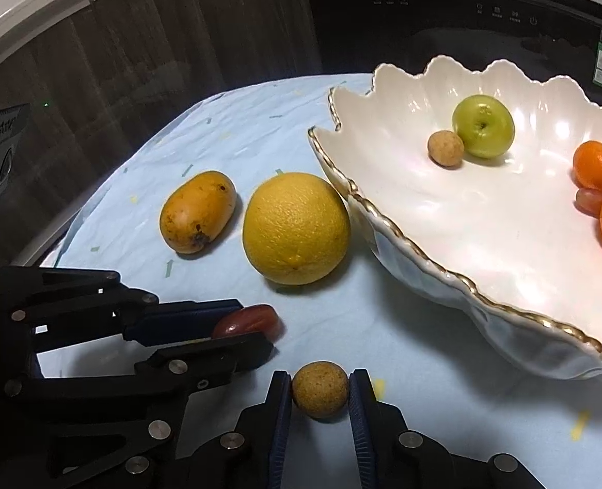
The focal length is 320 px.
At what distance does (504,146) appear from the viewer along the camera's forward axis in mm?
183

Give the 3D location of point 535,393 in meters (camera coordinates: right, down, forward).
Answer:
(0.101, 0.059, 0.097)

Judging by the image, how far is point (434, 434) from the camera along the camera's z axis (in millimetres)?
100

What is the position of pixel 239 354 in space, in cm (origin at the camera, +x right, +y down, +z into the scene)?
(-2.6, 4.5, 12.5)

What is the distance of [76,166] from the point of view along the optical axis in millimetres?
446

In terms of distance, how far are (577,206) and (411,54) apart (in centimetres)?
44.7

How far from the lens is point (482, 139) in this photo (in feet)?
0.610

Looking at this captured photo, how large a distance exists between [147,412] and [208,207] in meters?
0.134

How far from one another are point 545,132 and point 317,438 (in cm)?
28.0

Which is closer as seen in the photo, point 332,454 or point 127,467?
point 127,467

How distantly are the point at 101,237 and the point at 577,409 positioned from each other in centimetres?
35.1

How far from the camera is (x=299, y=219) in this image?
138 mm

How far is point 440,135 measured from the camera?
195 mm

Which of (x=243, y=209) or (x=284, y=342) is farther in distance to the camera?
(x=243, y=209)

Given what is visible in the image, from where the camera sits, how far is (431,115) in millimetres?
217

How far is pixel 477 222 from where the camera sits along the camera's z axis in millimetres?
163

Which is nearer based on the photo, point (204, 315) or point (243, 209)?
point (204, 315)

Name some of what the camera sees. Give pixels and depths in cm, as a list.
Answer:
- bowl (469, 287): 7.7 cm
- small round tan fruit (320, 390): 10.2 cm
